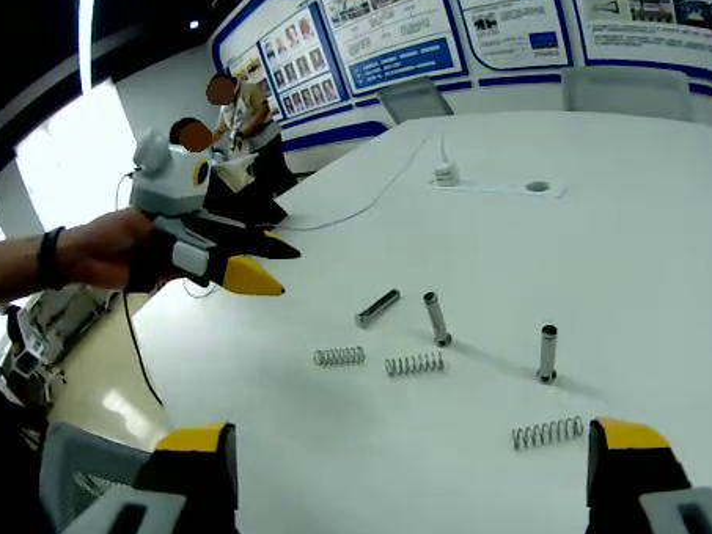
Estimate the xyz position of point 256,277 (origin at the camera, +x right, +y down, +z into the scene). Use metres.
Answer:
(-0.073, 0.007, 0.234)

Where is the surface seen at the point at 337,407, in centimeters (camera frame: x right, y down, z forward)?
(-2.1, 12.8, 28.4)

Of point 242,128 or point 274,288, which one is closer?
point 274,288

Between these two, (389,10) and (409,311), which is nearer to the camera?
(409,311)

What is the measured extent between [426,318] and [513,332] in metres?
0.093

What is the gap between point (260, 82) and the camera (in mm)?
3494

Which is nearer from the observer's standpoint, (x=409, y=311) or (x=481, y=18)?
(x=409, y=311)

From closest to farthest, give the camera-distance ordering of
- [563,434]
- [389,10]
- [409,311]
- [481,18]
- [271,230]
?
1. [563,434]
2. [409,311]
3. [271,230]
4. [481,18]
5. [389,10]

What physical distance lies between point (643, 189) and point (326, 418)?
54.5 centimetres

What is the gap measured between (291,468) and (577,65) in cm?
227.1

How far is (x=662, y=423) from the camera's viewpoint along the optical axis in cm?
14.0

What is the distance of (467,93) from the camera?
6.772 feet

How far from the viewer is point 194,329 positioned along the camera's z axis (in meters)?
0.507

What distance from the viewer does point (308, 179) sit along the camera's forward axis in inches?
38.09

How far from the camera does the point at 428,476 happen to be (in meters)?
0.200

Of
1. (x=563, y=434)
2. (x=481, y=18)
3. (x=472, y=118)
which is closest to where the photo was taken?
(x=563, y=434)

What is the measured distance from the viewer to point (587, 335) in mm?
234

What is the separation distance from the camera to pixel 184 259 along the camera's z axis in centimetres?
23.4

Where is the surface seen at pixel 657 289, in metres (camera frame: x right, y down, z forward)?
(0.297, 0.023, 0.227)

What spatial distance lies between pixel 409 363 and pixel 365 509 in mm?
139

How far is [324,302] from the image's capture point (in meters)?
0.428

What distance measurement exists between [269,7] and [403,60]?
1.801 metres

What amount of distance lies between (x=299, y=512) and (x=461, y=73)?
2507mm
